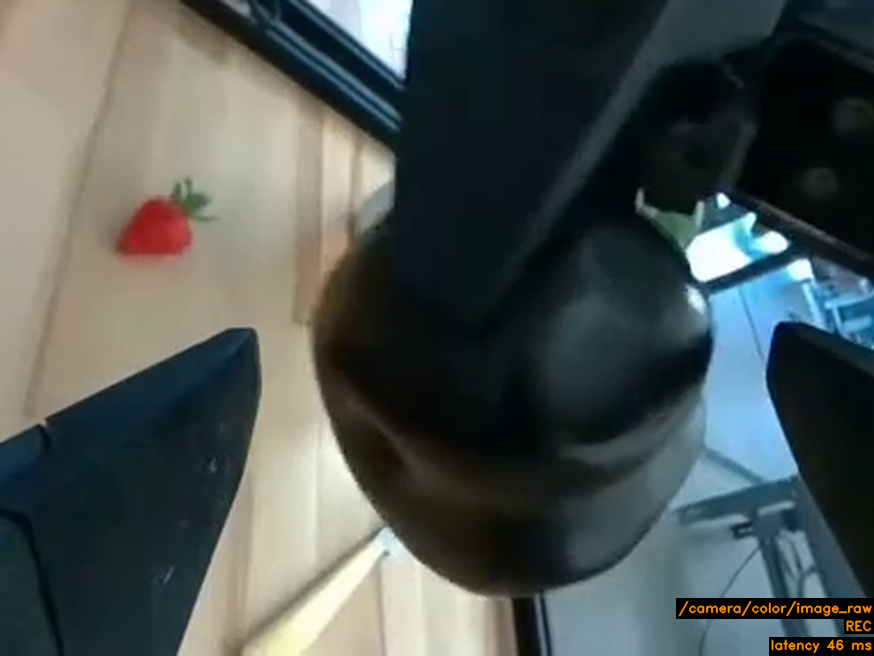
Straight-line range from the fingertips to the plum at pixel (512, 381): two centimetres.
